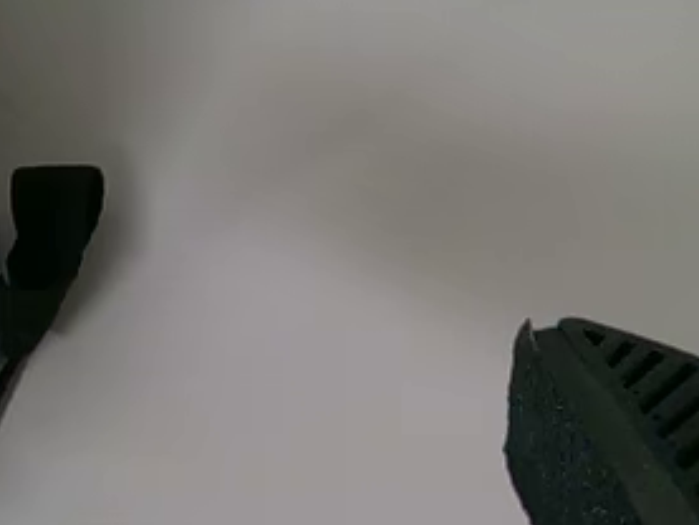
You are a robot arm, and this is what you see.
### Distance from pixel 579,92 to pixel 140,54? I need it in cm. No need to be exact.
13

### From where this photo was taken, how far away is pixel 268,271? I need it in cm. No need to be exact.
26

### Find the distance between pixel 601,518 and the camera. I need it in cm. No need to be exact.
9

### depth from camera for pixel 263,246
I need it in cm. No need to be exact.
26

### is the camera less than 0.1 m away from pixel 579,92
No

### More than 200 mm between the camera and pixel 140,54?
Yes

